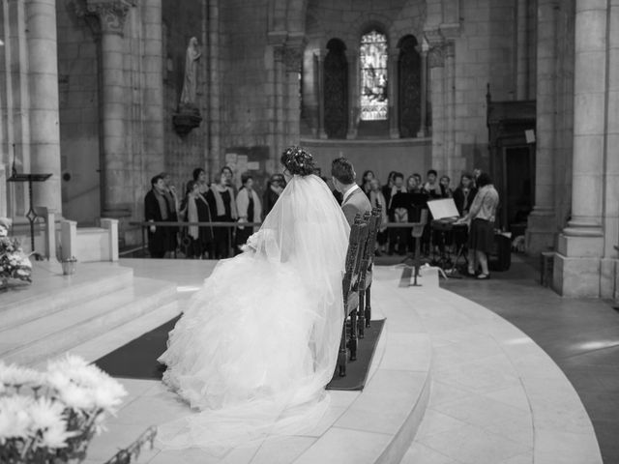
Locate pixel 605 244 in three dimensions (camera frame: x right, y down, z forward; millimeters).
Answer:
(3754, 153, 8812)

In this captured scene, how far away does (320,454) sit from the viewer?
3.30 meters

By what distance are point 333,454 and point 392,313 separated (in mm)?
3475

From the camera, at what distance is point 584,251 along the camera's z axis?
29.2 ft

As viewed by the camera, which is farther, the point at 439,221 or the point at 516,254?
the point at 516,254

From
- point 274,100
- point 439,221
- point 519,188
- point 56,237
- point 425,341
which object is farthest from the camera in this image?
point 274,100

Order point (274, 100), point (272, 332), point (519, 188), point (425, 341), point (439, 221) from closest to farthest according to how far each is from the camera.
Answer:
point (272, 332) < point (425, 341) < point (439, 221) < point (519, 188) < point (274, 100)

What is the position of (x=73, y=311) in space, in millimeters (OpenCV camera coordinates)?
(-1994, 673, 5867)

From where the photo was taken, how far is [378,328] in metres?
5.87

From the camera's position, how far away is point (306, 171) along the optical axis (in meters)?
4.58

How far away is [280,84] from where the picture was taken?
61.9 ft

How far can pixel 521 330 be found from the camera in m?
7.18

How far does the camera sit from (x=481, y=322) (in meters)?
7.00

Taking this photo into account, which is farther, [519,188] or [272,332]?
[519,188]

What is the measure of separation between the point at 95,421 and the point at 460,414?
10.3 feet

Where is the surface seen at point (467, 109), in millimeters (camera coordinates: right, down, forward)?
(3874, -2997, 17047)

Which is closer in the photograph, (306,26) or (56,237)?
(56,237)

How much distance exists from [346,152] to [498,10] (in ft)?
23.0

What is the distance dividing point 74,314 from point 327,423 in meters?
2.94

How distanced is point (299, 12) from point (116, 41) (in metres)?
7.05

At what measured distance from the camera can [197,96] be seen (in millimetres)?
18109

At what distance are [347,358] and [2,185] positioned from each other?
4.59 m

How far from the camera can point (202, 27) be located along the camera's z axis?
18500 mm
